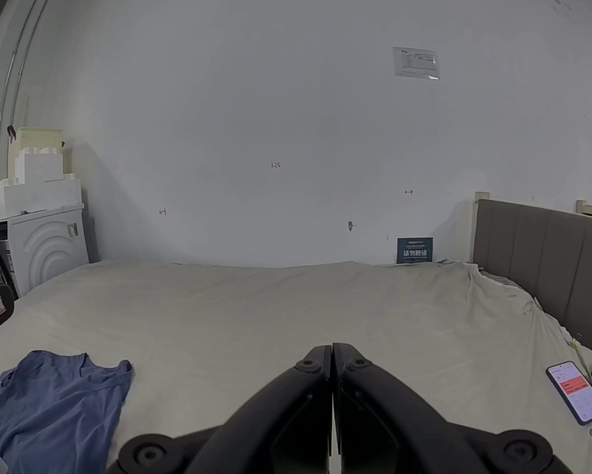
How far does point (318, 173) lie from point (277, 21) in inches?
32.78

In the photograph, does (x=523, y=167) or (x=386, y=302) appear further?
(x=523, y=167)

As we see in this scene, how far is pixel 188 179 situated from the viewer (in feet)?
4.125

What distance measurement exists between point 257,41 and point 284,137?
546 mm

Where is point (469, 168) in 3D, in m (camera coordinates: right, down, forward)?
(0.814, -0.330, 1.025)

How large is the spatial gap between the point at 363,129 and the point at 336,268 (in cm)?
63.3

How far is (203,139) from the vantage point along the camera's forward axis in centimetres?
120.6

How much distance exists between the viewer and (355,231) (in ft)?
3.855

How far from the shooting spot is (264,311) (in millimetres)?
749

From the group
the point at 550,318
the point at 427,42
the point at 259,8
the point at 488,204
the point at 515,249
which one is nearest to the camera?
the point at 550,318

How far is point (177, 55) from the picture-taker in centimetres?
113.6

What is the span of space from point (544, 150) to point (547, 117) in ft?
0.677

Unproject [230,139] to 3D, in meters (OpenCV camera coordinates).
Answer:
(-0.326, -0.463, 1.185)

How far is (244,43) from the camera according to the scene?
3.535 ft

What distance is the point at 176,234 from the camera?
1.325m

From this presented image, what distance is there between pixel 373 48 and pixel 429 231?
3.045 feet

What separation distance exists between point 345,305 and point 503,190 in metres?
1.021

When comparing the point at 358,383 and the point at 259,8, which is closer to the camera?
the point at 358,383

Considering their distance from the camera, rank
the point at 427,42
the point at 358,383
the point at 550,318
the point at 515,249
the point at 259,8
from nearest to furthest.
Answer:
the point at 358,383 → the point at 550,318 → the point at 515,249 → the point at 427,42 → the point at 259,8

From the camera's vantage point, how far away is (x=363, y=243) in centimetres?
118.0

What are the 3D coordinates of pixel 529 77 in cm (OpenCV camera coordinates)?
(123.1, -89.2, 83.7)

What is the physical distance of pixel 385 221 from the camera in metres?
1.145

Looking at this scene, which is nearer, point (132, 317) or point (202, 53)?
point (132, 317)
